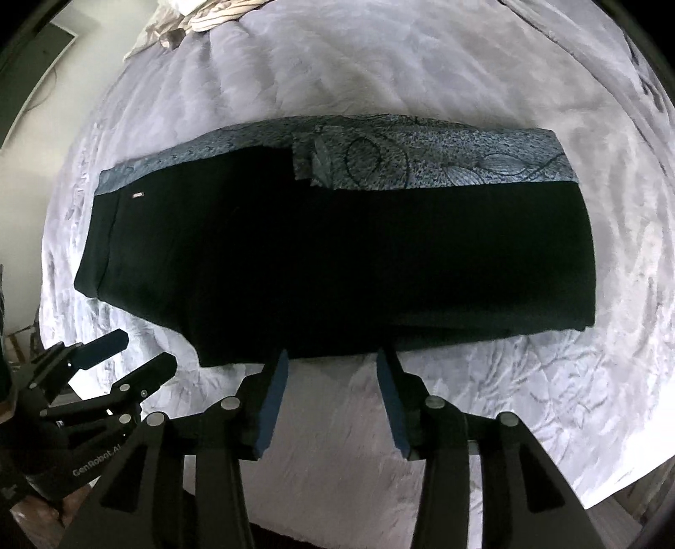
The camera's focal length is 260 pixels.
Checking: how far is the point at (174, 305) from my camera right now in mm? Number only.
213
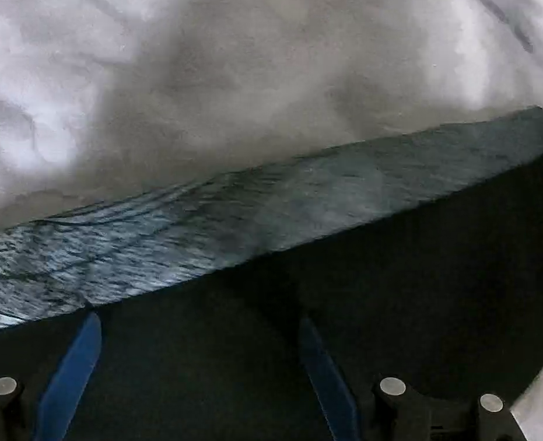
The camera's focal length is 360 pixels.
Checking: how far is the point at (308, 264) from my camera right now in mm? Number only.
144
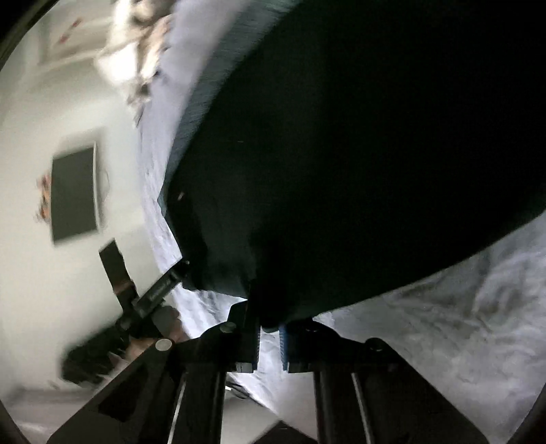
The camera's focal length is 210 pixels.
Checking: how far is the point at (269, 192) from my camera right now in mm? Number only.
146
